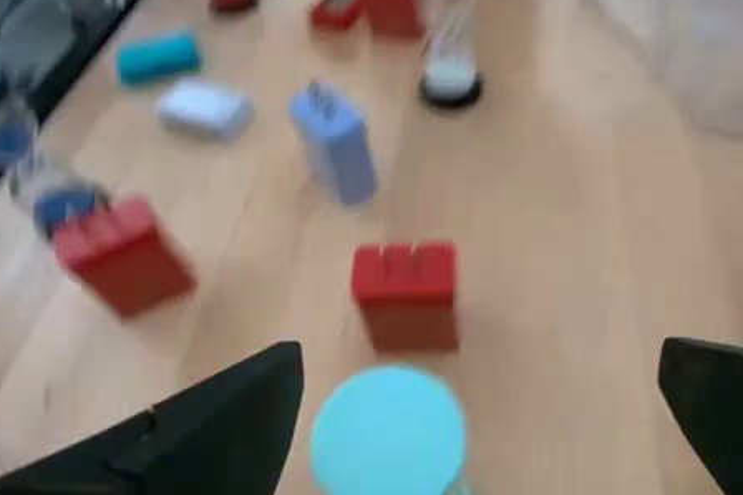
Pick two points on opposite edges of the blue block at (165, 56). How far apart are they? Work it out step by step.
Actual size ≈ 6.3 cm
Opposite edges: (118, 68), (198, 48)
Size in the image = sqrt((198 - 118)^2 + (68 - 48)^2) = 82 px
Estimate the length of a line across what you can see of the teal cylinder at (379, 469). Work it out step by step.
Actual size ≈ 4.0 cm
Opposite edges: (314, 475), (463, 462)
Size in the image = sqrt((463 - 314)^2 + (475 - 462)^2) = 150 px
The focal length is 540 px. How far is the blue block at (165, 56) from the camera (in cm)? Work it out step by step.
Depth = focal length * actual size / size in the image = 540 * 6.3 / 82 = 41.5 cm
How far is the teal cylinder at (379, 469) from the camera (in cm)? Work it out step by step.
Depth = focal length * actual size / size in the image = 540 * 4.0 / 150 = 14.4 cm
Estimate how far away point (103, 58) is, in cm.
45.6
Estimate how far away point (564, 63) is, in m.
0.402
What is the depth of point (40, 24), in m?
0.489
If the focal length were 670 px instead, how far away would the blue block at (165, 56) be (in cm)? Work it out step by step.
Depth = focal length * actual size / size in the image = 670 * 6.3 / 82 = 51.5 cm
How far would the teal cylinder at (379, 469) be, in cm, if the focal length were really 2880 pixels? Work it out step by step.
Depth = focal length * actual size / size in the image = 2880 * 4.0 / 150 = 76.8 cm
